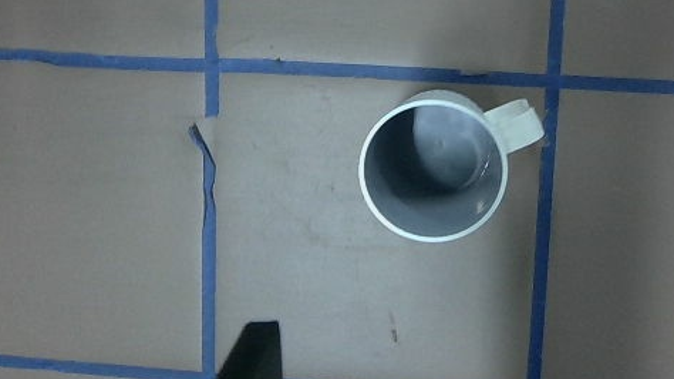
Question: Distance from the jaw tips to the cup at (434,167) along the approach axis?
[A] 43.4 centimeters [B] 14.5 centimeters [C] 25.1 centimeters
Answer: [C]

